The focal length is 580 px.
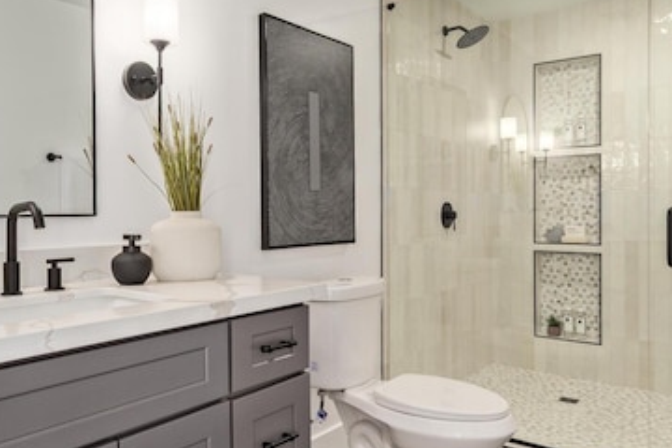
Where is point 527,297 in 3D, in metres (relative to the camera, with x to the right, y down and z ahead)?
(1.24, 0.48, 3.99)

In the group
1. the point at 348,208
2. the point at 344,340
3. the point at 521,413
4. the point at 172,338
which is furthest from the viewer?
the point at 521,413

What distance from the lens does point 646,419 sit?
10.7ft

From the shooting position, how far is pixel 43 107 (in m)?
1.56

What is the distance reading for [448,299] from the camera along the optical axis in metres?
3.54

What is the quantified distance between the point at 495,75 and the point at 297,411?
113 inches

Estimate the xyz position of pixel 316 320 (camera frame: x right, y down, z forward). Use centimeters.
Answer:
(-8, 35, 215)

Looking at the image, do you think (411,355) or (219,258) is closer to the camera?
(219,258)

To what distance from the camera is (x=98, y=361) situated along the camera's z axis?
1053 mm

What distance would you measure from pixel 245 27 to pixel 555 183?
241cm

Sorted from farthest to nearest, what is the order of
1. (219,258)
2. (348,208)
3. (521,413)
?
(521,413) → (348,208) → (219,258)

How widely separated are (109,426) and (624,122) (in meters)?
3.47

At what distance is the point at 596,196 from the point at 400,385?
2.13 metres

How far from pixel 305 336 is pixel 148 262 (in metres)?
0.50

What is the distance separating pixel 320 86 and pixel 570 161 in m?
1.95

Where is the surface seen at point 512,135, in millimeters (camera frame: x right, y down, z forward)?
(1116, -574, 3859)

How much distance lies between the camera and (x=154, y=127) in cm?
185

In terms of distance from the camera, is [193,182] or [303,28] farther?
[303,28]

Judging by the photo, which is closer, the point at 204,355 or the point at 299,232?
the point at 204,355

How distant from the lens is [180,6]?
1963mm

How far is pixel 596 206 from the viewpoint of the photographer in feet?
12.3

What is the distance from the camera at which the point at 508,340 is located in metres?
3.98

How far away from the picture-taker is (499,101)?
3.82 meters
